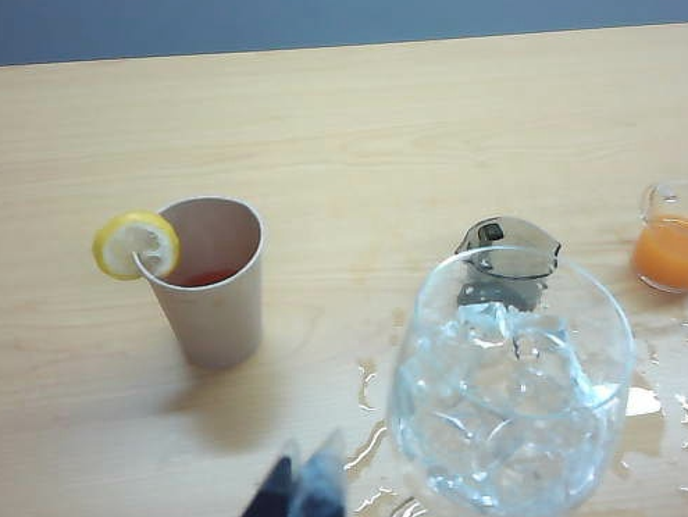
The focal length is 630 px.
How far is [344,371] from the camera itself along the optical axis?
41.0 centimetres

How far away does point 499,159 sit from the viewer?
0.56 meters

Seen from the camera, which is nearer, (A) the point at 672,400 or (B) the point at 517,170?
(A) the point at 672,400

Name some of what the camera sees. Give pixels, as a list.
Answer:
- goblet (506,260)

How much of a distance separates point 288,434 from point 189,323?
0.09 m

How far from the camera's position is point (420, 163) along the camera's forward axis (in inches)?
21.96

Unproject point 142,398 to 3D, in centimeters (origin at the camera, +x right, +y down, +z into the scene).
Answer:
(-12.4, 8.6, 39.8)

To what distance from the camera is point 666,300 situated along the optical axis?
0.45 m

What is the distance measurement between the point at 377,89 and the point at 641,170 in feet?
0.87

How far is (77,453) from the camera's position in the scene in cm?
37.4

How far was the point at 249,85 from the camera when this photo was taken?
645 millimetres

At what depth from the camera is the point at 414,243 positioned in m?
0.49

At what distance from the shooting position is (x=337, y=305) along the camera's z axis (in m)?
0.45

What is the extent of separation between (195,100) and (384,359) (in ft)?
1.16

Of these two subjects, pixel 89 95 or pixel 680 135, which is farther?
pixel 89 95

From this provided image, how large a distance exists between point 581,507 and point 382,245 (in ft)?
0.74

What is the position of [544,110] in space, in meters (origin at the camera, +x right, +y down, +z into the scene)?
(0.198, -0.147, 0.616)
